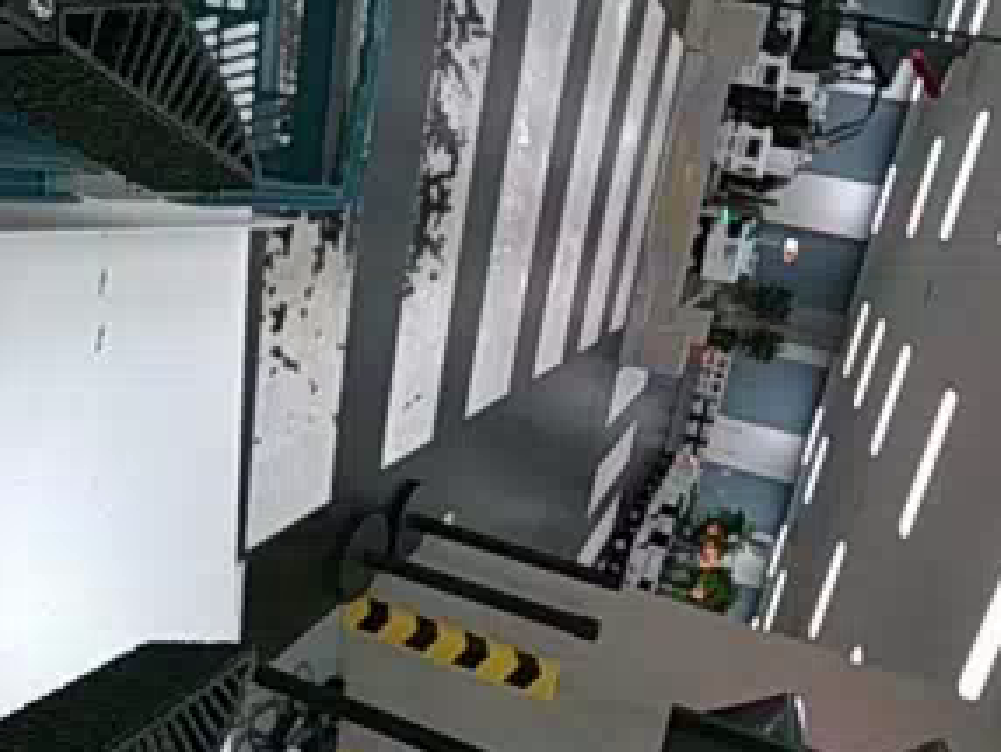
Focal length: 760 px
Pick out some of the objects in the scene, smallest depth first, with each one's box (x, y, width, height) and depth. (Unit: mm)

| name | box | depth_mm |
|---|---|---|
| black metal pole | [368, 553, 234, 87] | 2439 |
| yellow black striped barrier | [343, 598, 217, 102] | 2529 |
| black metal pole | [406, 514, 210, 77] | 3002 |
| ceiling light | [900, 388, 59, 151] | 5884 |

